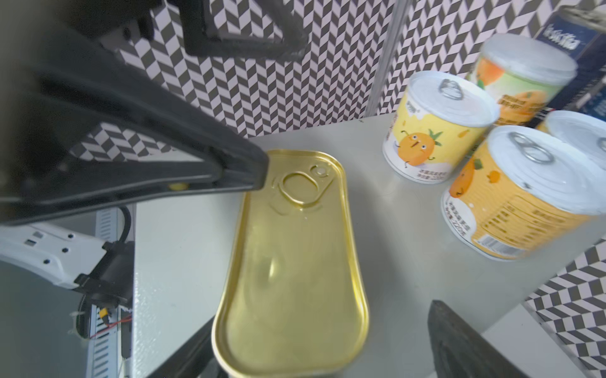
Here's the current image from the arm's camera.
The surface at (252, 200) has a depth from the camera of 10.9 centimeters.
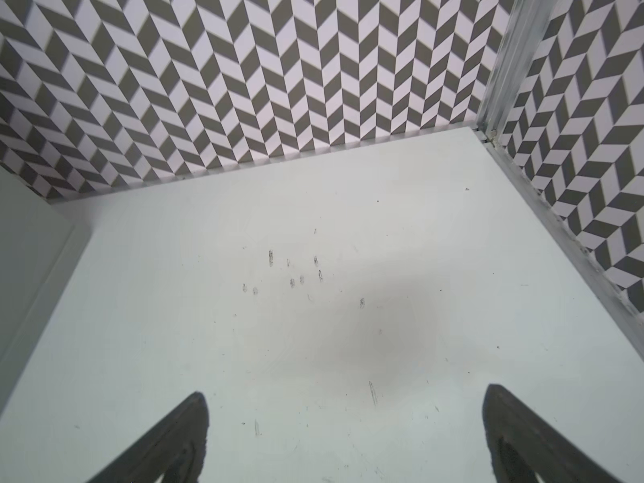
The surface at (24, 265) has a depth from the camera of 29.2 centimeters.
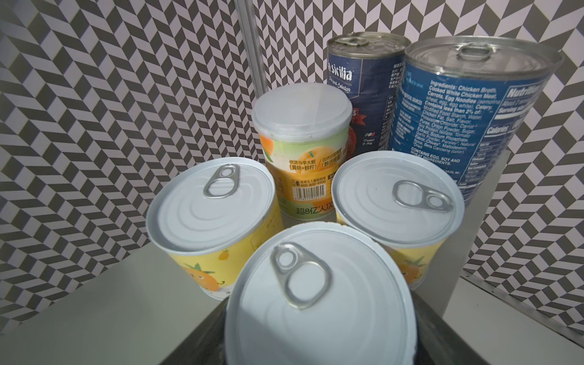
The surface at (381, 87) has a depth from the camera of 17.9 centimeters.
